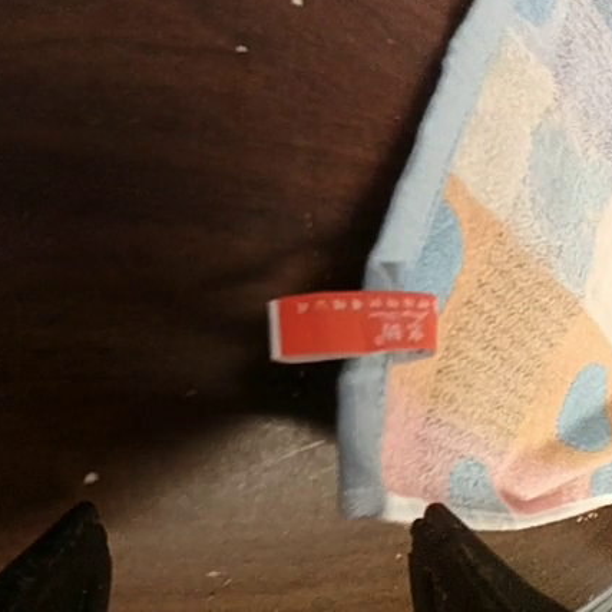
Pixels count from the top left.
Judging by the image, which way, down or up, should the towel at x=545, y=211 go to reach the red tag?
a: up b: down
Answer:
b
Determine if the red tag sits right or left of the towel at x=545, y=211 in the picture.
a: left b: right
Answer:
a
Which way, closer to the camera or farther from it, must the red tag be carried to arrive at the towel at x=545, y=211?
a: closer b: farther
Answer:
b
